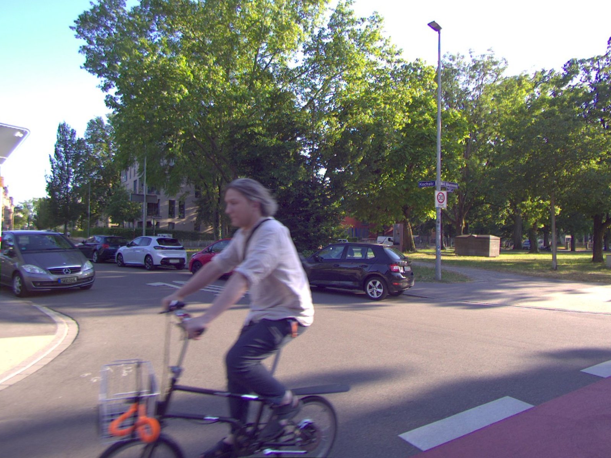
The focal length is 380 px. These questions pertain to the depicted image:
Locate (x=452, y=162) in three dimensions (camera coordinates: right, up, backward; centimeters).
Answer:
(950, 418, -2485)

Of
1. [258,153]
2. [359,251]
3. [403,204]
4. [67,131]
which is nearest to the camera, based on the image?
[359,251]

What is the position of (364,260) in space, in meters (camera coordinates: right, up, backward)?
(1.56, -0.80, -10.03)

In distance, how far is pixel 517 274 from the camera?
1490 cm

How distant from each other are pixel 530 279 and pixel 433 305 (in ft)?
23.5

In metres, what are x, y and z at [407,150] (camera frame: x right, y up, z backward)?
(6.47, 4.82, -24.34)

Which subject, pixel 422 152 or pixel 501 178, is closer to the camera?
pixel 501 178

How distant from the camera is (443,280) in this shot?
1286 centimetres

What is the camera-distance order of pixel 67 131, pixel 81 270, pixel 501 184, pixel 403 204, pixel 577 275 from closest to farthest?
pixel 81 270, pixel 577 275, pixel 501 184, pixel 403 204, pixel 67 131

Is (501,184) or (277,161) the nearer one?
(501,184)

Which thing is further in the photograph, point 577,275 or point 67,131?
point 67,131

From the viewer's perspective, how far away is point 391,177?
1039 inches

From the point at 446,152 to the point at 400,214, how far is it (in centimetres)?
499

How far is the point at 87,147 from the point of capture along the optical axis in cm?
6461

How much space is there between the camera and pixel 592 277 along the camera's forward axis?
14.8m

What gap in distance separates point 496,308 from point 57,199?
155 ft

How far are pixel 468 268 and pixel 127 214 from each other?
41226mm

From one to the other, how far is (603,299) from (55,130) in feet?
167

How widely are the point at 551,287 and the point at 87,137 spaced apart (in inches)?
2669

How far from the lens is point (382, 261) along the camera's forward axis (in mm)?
9866

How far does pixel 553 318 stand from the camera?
295 inches

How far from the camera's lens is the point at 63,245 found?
9.98 meters

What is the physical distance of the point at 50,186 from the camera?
41057 millimetres
